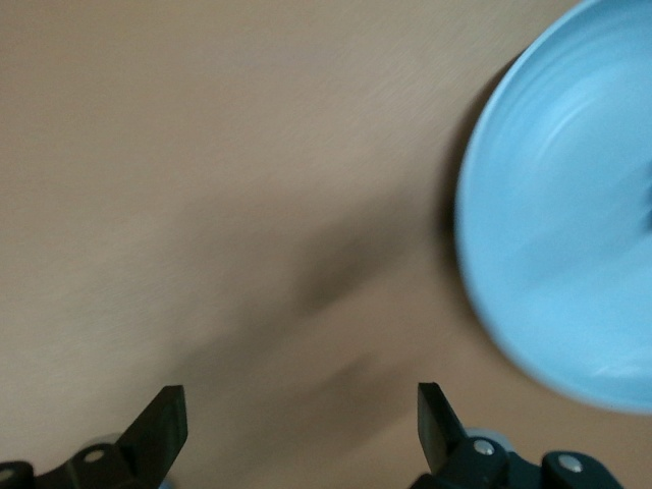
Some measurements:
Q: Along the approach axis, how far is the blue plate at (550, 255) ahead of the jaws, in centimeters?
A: 4.0 cm
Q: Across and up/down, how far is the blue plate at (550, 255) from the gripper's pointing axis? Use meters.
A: right by 0.124 m, up by 0.051 m
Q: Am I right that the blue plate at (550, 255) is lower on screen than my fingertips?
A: no
